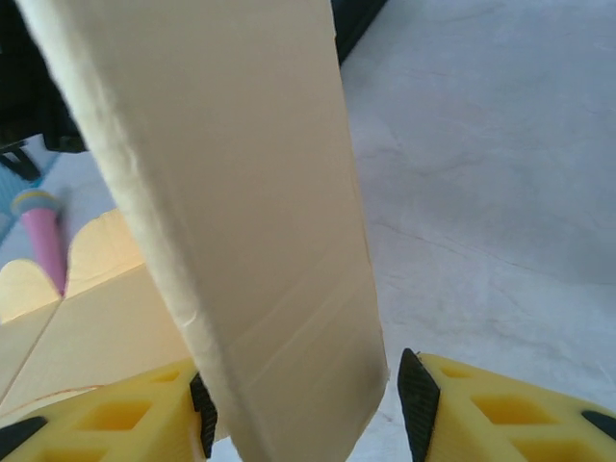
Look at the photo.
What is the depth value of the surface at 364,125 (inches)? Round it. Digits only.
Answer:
12
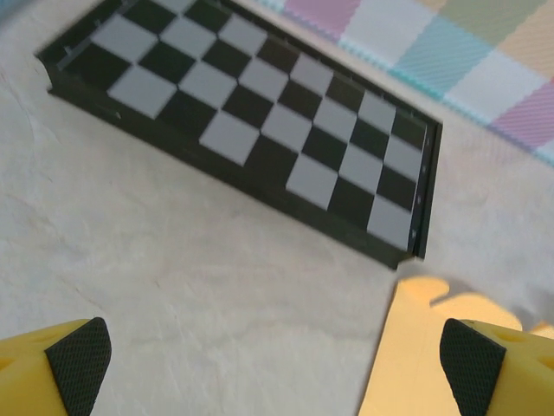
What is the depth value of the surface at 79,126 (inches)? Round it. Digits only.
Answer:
11
